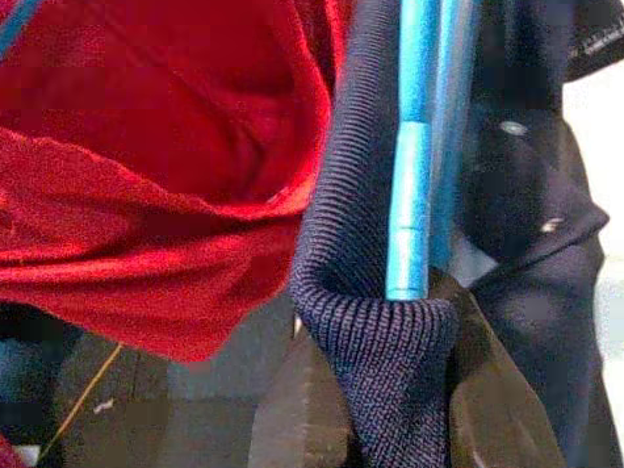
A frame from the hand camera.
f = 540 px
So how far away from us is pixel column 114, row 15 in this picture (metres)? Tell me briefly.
From the lens, pixel column 114, row 15 is about 0.324 metres away.
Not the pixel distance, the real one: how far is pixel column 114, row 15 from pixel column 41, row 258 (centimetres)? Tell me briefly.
The Euclidean distance from pixel column 114, row 15 to pixel column 41, row 258 measures 16.0 centimetres.
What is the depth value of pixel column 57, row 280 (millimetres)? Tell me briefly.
From the viewpoint of this photo, pixel column 57, row 280 is 359 millimetres away.
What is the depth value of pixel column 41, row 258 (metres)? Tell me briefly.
Pixel column 41, row 258 is at a depth of 0.352 metres.
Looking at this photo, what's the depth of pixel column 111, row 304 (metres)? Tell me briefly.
Pixel column 111, row 304 sits 0.388 metres from the camera.
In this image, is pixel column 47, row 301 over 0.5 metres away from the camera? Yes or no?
no
